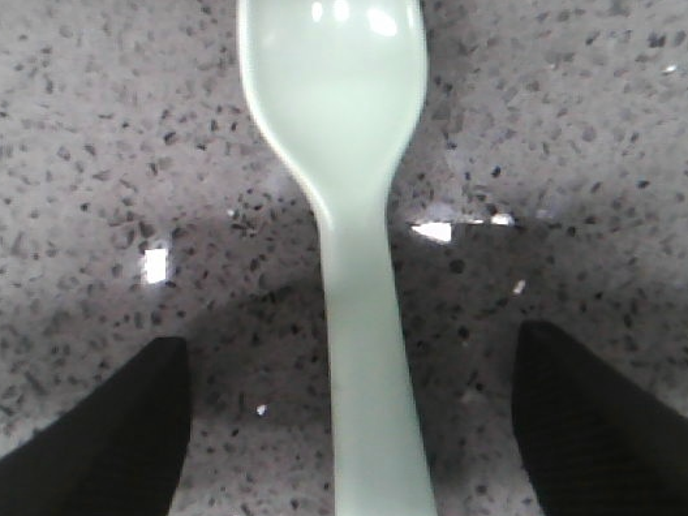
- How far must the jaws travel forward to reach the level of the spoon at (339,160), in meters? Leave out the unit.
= 0.008
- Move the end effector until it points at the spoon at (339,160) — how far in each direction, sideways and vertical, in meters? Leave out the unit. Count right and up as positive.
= (-0.002, 0.039)
